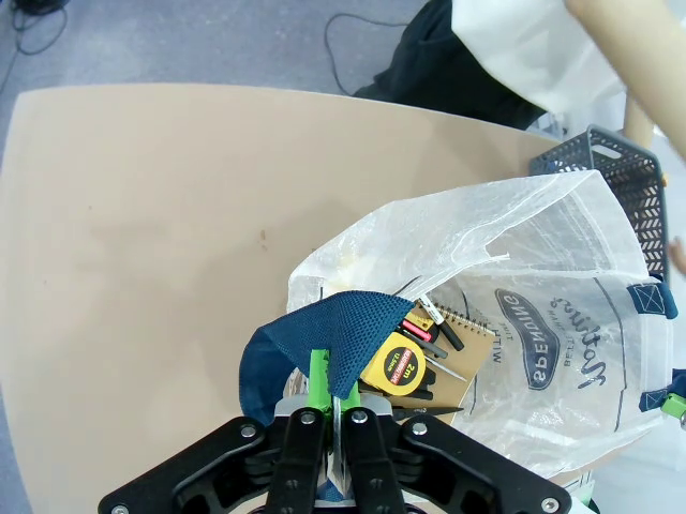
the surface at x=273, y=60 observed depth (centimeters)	122
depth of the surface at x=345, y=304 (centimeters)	14
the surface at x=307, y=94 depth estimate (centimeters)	41
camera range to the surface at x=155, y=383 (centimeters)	36
